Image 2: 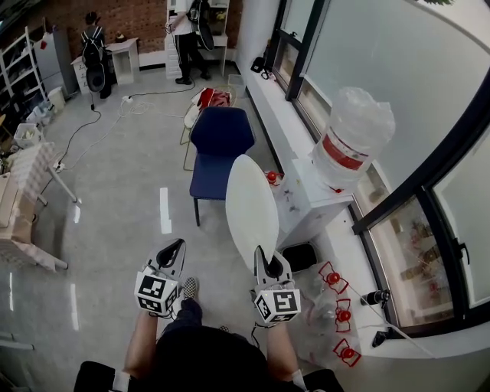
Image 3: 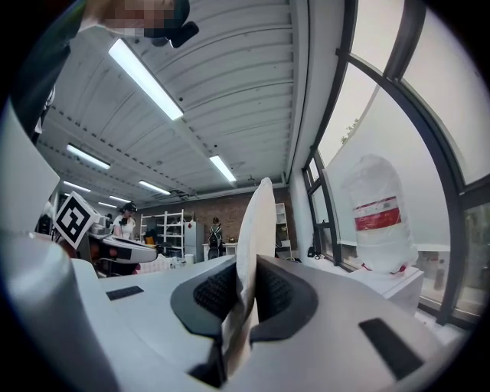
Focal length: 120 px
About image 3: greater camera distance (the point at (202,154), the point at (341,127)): The point at (202,154)
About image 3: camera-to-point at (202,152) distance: 2.40 meters
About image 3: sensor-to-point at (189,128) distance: 1.90 meters
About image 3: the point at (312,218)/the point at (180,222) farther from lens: The point at (180,222)
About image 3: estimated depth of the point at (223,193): 4.48 meters
